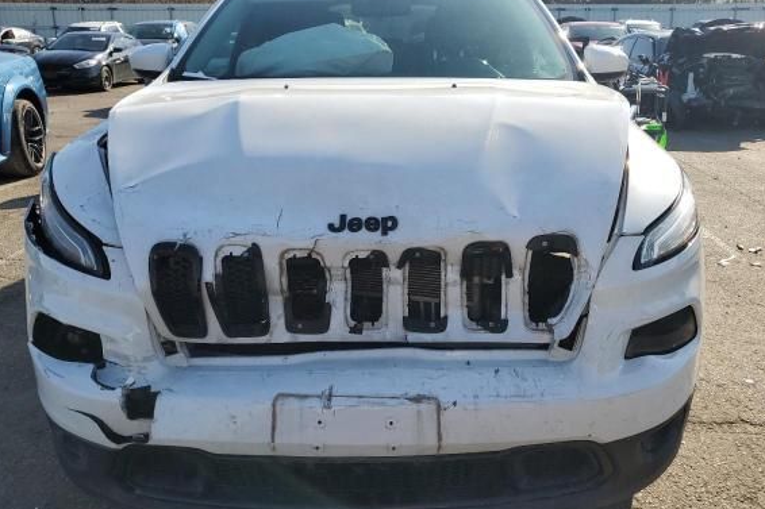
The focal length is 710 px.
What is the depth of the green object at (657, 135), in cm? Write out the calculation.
Edge pixels: (642, 124), (667, 147)
Real size ≈ 27.9 cm
Size in pixels = √((667 - 642)² + (147 - 124)²) = 34 px
Distance from the camera = focal length × real size / size in pixels = 710 × 27.9 / 34 = 582.6 cm
